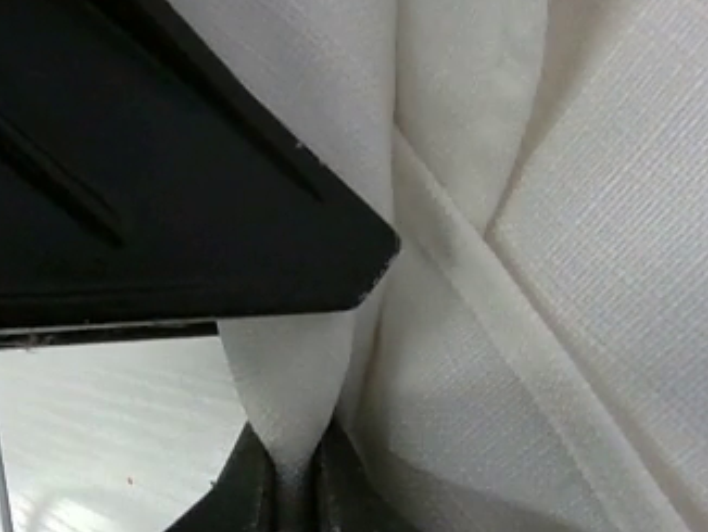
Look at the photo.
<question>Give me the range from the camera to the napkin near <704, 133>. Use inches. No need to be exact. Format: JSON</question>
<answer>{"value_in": 4}</answer>
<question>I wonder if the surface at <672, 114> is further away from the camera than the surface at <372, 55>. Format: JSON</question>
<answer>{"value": false}</answer>
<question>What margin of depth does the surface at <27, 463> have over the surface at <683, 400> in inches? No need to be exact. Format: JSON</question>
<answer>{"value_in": 6}</answer>
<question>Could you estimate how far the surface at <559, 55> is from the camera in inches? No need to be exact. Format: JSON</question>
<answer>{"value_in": 4}</answer>
